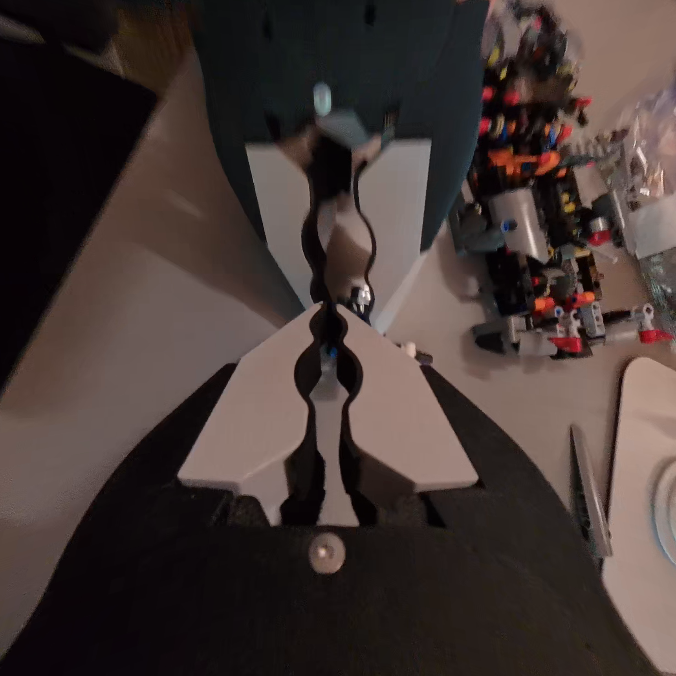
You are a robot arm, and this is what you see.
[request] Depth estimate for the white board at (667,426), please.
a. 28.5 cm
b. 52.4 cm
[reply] a. 28.5 cm
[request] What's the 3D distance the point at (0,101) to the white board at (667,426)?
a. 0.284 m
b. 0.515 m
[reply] b. 0.515 m
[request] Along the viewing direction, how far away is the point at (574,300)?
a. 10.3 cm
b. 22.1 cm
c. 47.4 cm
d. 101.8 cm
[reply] b. 22.1 cm
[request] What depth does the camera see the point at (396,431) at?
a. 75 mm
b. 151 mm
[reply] a. 75 mm
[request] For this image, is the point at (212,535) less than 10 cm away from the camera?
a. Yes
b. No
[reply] a. Yes
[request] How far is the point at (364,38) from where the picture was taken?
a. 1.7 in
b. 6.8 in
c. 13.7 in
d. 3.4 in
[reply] d. 3.4 in
